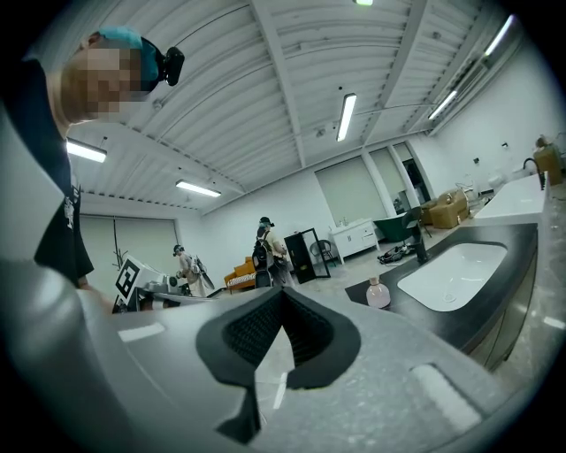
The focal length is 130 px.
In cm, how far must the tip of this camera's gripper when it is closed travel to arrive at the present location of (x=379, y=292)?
42.0

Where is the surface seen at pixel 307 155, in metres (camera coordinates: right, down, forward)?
(0.611, -1.769, 3.264)

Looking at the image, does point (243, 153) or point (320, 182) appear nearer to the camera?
point (243, 153)

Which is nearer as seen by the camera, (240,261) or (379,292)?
(379,292)

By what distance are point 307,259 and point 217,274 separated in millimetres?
3156

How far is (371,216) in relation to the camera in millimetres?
3304

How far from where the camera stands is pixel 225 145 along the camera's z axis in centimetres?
201.9

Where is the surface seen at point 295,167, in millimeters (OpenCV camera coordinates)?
(321, -1500, 3482)

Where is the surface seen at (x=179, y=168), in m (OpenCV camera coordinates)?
(-1.961, -1.010, 2.015)

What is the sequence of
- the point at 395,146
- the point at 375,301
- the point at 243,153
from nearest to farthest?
1. the point at 375,301
2. the point at 243,153
3. the point at 395,146

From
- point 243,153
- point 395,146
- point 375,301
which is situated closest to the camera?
point 375,301

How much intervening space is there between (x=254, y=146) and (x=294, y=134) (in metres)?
0.799

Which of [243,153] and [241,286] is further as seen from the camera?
[241,286]

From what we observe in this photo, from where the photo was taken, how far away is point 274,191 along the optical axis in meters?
3.775

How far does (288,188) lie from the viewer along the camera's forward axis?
12.135 feet

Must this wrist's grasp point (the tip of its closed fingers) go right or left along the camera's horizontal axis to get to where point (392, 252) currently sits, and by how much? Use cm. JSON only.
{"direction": "right", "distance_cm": 198.2}

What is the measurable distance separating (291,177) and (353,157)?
1.942 m

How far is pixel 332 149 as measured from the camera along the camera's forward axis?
3.286 metres

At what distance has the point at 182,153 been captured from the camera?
1.740 metres

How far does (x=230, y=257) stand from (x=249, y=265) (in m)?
0.810

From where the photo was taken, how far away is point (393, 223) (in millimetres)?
2478

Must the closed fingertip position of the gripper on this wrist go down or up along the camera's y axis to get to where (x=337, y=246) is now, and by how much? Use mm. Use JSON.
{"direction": "down", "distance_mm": 499}

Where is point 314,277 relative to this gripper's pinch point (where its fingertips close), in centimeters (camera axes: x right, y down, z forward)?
(65.6, 112.1, 259.0)

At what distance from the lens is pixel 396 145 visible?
3.086 metres

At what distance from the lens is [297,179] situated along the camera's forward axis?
366.2cm

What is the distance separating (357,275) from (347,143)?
334.4 cm

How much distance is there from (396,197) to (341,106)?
2.967 metres
